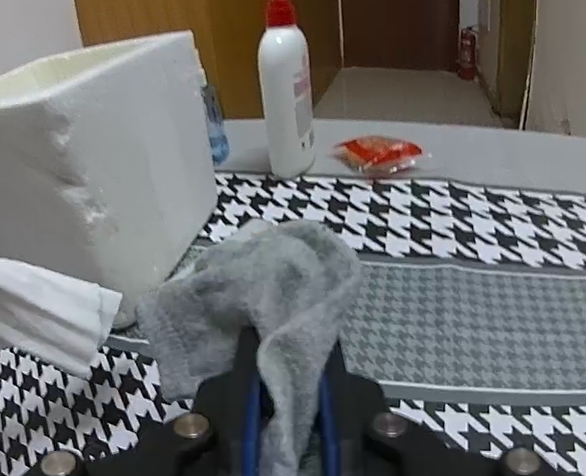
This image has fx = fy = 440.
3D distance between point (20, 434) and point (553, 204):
0.455m.
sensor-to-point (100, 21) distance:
1.428m.
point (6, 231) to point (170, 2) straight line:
1.383m.
